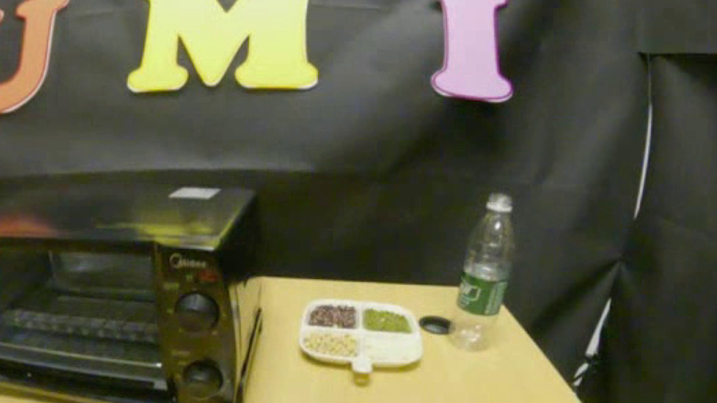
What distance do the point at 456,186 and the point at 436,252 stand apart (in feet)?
0.49

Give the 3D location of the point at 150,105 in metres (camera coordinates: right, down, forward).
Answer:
(-0.359, -0.214, 0.711)

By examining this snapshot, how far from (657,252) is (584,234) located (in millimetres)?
178

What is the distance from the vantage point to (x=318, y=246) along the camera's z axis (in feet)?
2.60

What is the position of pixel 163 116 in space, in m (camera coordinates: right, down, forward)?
(-0.337, -0.188, 0.718)

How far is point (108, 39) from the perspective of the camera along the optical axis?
0.68 metres

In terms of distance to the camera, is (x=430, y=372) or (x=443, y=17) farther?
(x=443, y=17)

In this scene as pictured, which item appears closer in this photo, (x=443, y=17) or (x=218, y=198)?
(x=218, y=198)

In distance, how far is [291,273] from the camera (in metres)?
0.79

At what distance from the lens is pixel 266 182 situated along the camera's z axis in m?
0.76

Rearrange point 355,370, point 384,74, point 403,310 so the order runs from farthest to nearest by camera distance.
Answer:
point 384,74 → point 403,310 → point 355,370

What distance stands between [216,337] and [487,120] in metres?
0.68

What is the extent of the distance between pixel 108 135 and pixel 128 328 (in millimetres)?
449

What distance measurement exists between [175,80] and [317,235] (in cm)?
41.8

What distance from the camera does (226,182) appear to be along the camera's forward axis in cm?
75.1

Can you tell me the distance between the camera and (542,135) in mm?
833

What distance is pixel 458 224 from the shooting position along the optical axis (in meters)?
0.83

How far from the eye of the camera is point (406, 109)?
785 mm

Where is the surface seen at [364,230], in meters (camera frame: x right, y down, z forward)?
(0.010, 0.060, 0.805)

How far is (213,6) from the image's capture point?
2.359 ft

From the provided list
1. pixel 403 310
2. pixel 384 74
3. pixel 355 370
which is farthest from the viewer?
pixel 384 74

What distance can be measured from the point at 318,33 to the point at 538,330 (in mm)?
845

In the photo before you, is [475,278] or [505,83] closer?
[475,278]
